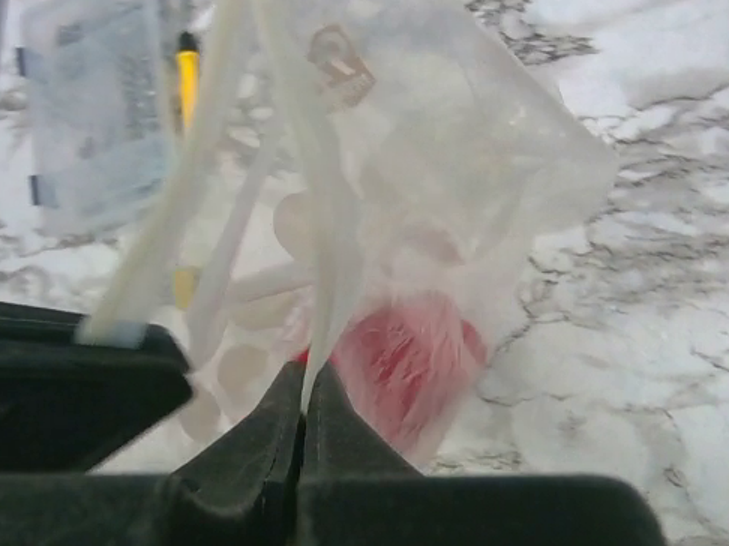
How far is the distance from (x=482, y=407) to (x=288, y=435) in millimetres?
308

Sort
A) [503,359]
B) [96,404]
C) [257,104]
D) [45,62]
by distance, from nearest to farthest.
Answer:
1. [96,404]
2. [503,359]
3. [257,104]
4. [45,62]

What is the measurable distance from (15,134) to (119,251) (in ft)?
0.590

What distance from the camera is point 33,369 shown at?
10.6 centimetres

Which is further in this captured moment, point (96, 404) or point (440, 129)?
point (440, 129)

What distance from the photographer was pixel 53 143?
1.584 feet

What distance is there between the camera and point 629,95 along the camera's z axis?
0.372m

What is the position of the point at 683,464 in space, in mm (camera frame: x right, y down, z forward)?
(184, 111, 342)

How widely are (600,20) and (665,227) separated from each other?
13.7 centimetres

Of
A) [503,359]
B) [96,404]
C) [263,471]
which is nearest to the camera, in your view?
[263,471]

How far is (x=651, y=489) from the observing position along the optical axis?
346mm

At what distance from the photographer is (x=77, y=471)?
0.395ft

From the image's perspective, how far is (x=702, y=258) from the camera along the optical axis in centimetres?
34.9

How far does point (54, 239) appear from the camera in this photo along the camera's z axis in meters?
0.525

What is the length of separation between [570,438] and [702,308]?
10.8 centimetres

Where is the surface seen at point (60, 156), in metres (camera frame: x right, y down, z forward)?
(-0.252, -0.097, 0.479)

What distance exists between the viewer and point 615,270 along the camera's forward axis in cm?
36.4

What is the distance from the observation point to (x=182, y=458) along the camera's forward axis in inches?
17.99

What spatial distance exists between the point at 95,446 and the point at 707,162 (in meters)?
0.361

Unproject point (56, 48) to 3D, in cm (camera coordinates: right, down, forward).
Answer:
(-27.0, -19.7, 50.7)

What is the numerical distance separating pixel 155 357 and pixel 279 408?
0.033 metres

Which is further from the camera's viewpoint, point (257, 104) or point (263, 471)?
point (257, 104)
